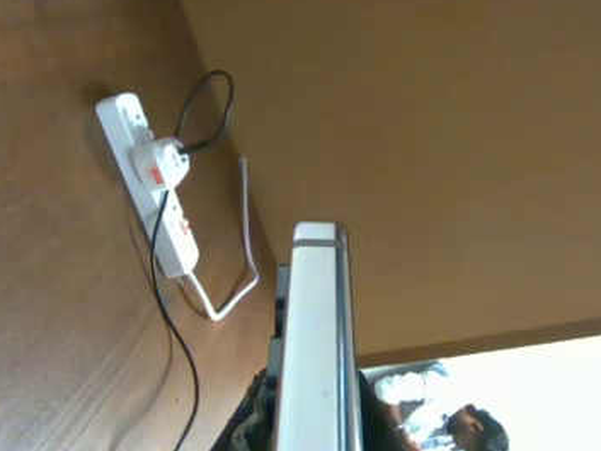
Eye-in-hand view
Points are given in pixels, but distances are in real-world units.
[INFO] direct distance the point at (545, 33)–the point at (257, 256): 58.6 cm
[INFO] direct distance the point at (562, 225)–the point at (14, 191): 83.1 cm
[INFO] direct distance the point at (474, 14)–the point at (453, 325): 55.1 cm
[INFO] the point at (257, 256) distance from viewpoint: 95.5 cm
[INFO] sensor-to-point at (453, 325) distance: 103.0 cm
